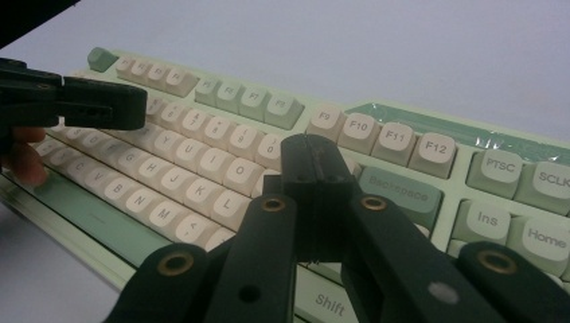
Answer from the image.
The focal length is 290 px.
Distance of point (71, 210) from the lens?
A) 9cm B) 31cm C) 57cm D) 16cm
D
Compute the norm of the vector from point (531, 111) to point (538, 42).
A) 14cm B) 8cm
B
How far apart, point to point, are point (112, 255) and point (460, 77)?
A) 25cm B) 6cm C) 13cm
A
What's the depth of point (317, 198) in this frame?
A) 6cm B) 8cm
B
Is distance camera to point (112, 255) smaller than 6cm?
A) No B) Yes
A
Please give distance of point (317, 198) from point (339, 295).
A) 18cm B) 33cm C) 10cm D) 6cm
D
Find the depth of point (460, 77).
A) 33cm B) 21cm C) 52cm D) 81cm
B
